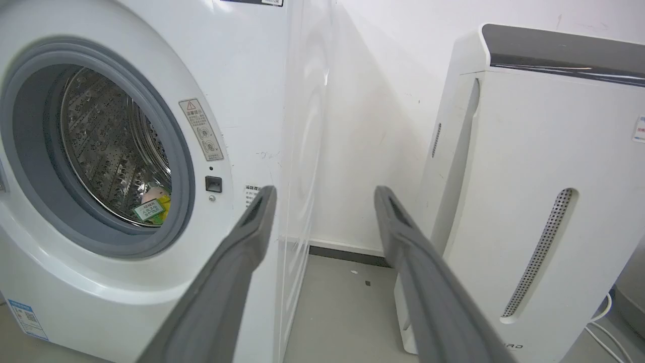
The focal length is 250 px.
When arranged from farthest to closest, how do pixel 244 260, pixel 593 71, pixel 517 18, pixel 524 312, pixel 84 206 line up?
pixel 517 18 > pixel 524 312 > pixel 84 206 > pixel 593 71 > pixel 244 260

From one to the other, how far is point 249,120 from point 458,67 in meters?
0.441

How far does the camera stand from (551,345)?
0.553 meters

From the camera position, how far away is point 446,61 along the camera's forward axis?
690 millimetres

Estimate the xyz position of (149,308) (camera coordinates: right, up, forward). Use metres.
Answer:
(-0.298, -0.224, 0.419)

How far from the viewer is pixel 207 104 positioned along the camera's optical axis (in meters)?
0.305

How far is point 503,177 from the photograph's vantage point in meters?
0.427

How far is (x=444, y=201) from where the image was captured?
504 mm

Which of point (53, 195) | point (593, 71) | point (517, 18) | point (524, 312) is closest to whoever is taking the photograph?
point (593, 71)

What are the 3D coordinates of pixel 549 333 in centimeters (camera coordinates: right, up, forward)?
(51.9, -35.1, 53.8)

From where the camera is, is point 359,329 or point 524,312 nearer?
point 524,312

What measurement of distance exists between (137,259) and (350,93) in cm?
65.8

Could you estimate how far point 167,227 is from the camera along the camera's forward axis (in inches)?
14.80

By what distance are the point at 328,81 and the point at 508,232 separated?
23.25 inches

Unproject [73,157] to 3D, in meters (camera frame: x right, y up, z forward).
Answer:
(-0.496, 0.044, 0.477)

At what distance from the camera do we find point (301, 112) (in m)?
0.374

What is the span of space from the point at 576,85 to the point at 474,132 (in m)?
0.158

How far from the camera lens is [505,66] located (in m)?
0.377

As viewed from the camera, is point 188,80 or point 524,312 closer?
point 188,80

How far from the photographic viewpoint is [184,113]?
31.4 centimetres

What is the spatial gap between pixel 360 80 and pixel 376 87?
0.051 meters

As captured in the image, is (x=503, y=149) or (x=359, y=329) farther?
(x=359, y=329)

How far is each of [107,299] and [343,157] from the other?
66.9cm
